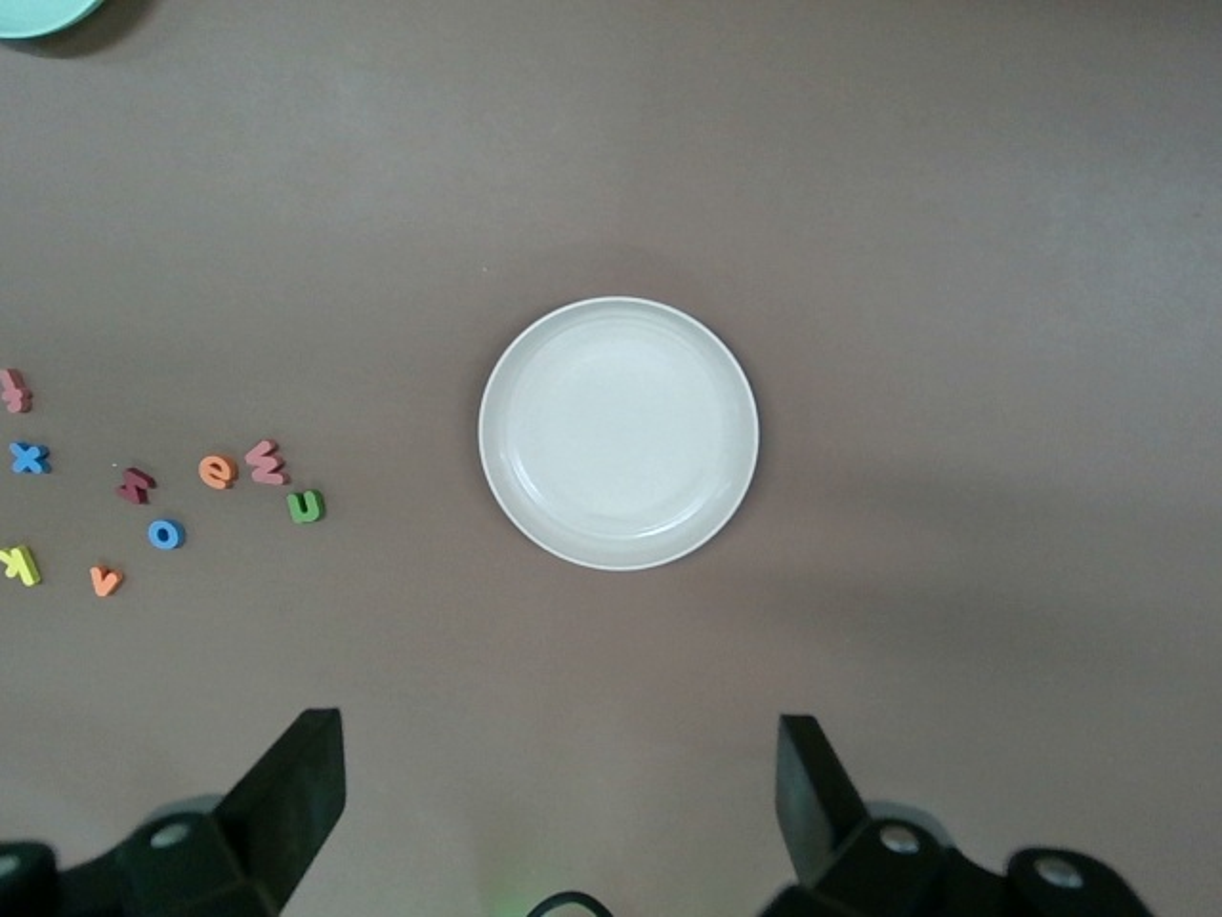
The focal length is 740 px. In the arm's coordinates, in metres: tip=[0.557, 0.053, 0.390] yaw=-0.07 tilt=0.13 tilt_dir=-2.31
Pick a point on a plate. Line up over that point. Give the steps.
Plate: pixel (617, 411)
Going straight down, the gripper lands at: (638, 427)
Offset right in the image ≈ -0.015 m
Offset up in the image ≈ 0.011 m
Image right, in the arm's axes = (cos(yaw), sin(yaw)) = (cos(-0.07), sin(-0.07)) = (0.998, -0.070)
Image up, in the arm's axes = (-sin(yaw), cos(yaw)) = (0.070, 0.998)
Move = offset right × image right + offset up × image up = -0.015 × (0.998, -0.070) + 0.011 × (0.070, 0.998) = (-0.014, 0.012) m
Goal = tip + move = (0.557, 0.053) + (-0.014, 0.012) = (0.543, 0.065) m
Distance to move = √((-0.014)² + 0.012²) = 0.018 m
Lined up to begin with (within 0.02 m)? 0.018 < 0.02, so yes
